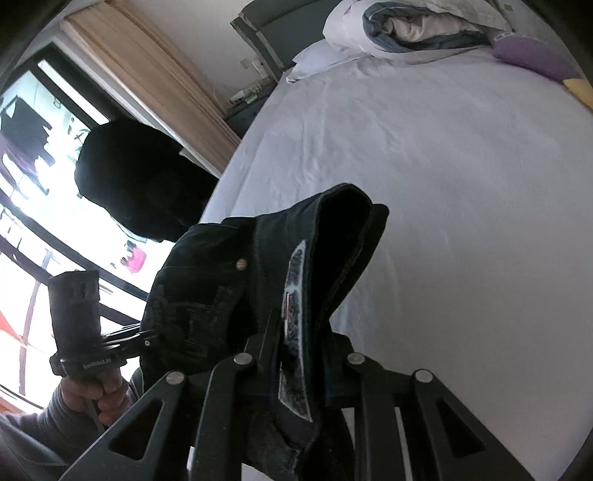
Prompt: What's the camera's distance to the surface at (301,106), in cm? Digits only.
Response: 64.1

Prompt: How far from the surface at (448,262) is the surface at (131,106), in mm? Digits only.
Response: 1885

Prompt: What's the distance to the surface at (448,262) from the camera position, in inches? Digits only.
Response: 7.8

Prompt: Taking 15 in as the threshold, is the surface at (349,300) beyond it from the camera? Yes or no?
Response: No

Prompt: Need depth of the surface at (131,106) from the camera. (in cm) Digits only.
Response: 103.2

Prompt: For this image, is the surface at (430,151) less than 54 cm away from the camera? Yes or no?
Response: Yes

